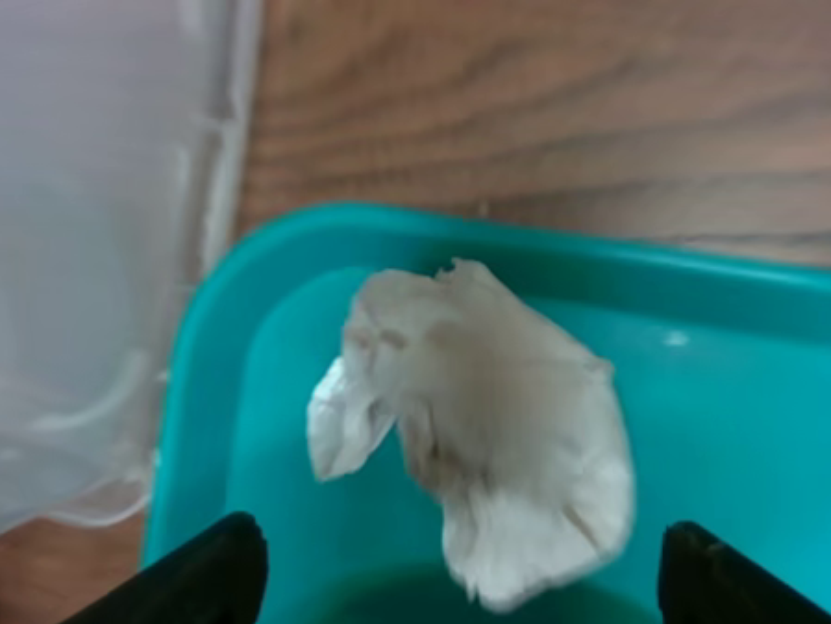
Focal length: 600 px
Work out how much the end effector should move sideways and vertically to point at the tissue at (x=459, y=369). You'd go 0.0 inches to the right and 0.8 inches up.
What advance is still needed to bring the fingertips level with the tissue? 0.9 inches from the fingertips.
